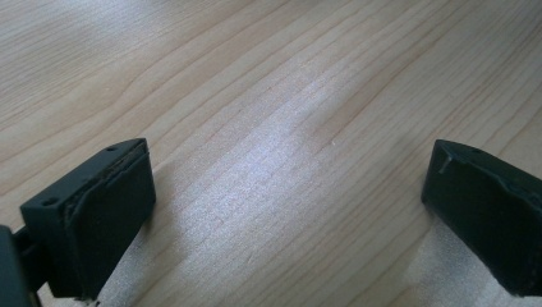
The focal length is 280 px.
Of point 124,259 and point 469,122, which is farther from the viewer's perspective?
point 469,122

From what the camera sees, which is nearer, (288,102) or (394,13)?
(288,102)

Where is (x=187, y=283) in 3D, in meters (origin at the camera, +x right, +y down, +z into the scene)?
(-0.026, 0.041, 0.086)

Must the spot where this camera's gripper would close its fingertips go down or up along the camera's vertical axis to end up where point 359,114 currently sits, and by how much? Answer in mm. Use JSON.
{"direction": "up", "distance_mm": 18}

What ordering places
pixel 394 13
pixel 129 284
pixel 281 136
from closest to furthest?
1. pixel 129 284
2. pixel 281 136
3. pixel 394 13

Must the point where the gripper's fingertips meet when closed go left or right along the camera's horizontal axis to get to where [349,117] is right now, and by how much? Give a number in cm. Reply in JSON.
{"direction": "right", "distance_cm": 2.1}

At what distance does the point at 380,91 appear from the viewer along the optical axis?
0.12 meters

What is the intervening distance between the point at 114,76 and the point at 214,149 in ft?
0.18

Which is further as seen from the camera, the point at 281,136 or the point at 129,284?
the point at 281,136

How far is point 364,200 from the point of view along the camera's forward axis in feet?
0.32

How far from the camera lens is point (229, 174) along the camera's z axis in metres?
0.10

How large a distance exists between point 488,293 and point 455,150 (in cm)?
5.1

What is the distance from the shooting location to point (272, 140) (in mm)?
106

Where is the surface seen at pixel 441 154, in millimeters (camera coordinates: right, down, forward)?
(47, 0, 76)

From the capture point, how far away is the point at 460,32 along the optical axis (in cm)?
12.9

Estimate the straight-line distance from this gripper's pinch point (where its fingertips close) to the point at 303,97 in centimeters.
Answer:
2.5

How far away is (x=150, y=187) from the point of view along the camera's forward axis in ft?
0.28

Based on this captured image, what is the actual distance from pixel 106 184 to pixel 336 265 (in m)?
0.07

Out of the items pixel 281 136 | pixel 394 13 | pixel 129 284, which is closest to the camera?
pixel 129 284

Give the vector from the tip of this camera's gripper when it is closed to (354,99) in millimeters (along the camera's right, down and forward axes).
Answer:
(24, -24, 2)

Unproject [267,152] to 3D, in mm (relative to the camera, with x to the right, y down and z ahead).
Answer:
(-1, 0, 104)

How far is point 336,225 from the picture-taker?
9.4cm

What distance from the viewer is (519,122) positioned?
111 millimetres

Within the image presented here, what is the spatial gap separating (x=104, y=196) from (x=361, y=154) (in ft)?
0.28

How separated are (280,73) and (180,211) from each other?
6.8 centimetres

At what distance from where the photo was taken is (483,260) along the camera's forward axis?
6.8cm

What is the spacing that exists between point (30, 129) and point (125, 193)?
0.225ft
